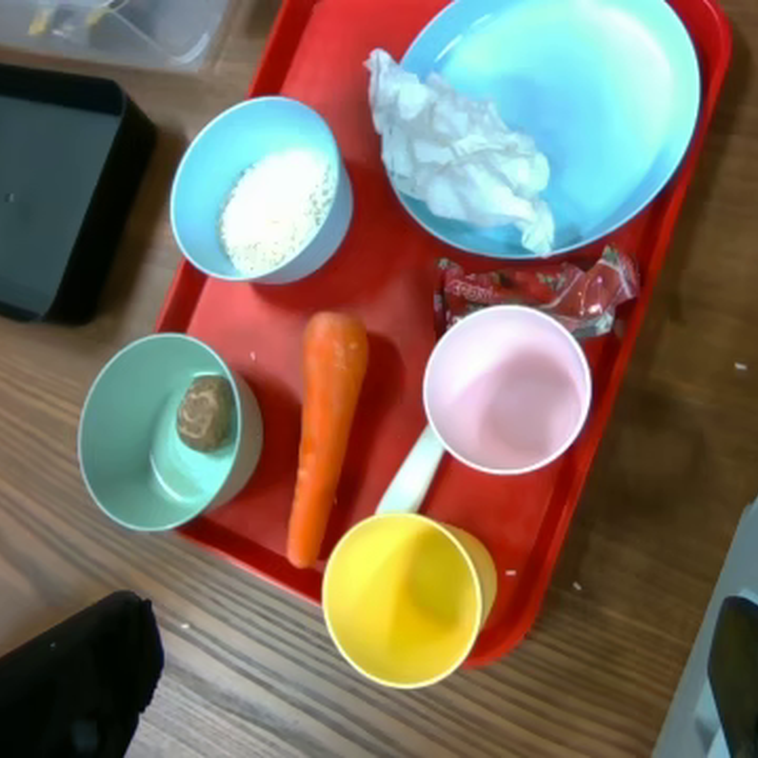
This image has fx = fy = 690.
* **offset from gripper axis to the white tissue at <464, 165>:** right: 1.9 centimeters, up: 1.9 centimeters
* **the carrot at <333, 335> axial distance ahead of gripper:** 29.1 centimeters
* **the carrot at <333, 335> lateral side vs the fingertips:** left
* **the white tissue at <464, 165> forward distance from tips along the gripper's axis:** 33.8 centimeters
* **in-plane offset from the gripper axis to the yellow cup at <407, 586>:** left: 1.2 centimeters, down: 18.8 centimeters
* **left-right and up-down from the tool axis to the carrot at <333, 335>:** left: 5.5 centimeters, down: 6.8 centimeters
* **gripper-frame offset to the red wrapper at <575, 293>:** right: 7.6 centimeters, down: 3.7 centimeters, forward: 27.2 centimeters
